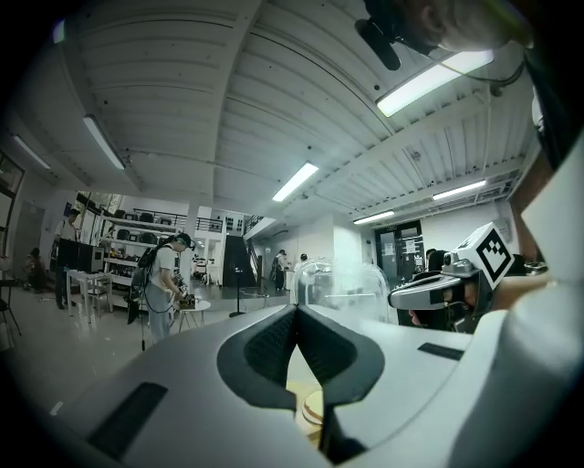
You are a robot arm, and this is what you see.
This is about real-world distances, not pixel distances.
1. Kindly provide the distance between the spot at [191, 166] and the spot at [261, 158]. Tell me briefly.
Just about 1.40 meters.
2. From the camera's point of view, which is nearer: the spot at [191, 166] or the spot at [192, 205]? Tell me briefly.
It looks like the spot at [191, 166] is nearer.
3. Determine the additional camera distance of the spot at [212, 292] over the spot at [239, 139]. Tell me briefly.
Approximately 1.94 meters.
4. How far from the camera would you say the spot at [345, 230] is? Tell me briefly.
4.26 meters.
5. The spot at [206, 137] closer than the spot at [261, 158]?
Yes
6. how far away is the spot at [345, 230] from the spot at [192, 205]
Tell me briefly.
Roughly 4.42 meters.
